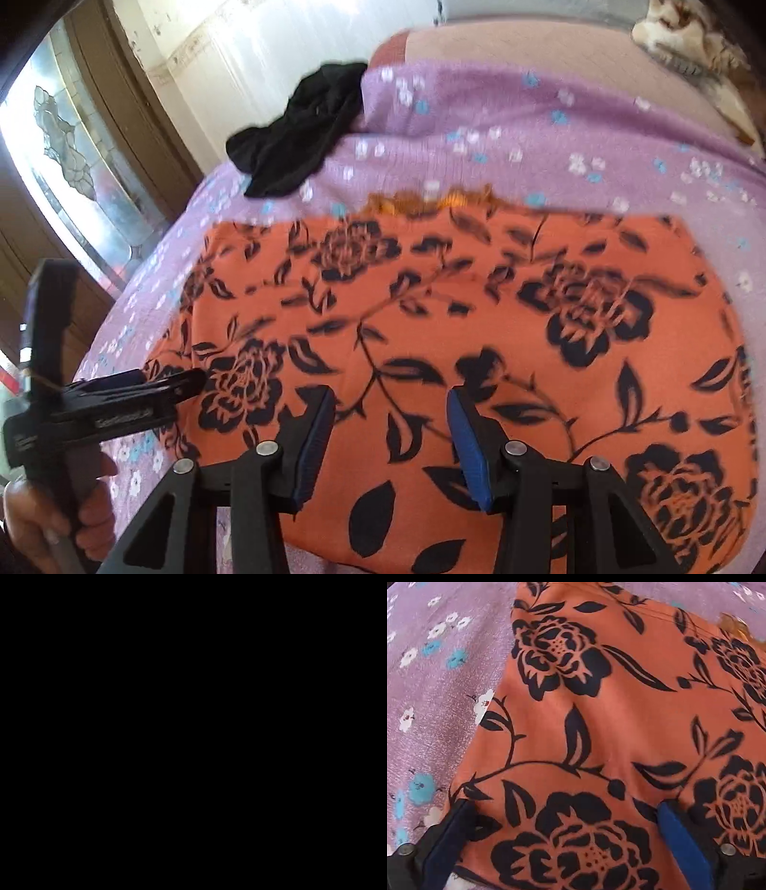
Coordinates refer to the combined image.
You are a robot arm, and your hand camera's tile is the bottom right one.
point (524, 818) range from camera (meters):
0.099
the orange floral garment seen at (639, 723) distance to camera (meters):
0.113
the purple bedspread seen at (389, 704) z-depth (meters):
0.156
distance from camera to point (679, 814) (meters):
0.090
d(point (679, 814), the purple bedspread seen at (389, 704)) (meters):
0.234
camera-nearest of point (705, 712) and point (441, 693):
point (705, 712)
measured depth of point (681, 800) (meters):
0.104
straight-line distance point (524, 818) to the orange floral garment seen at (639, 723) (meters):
0.072
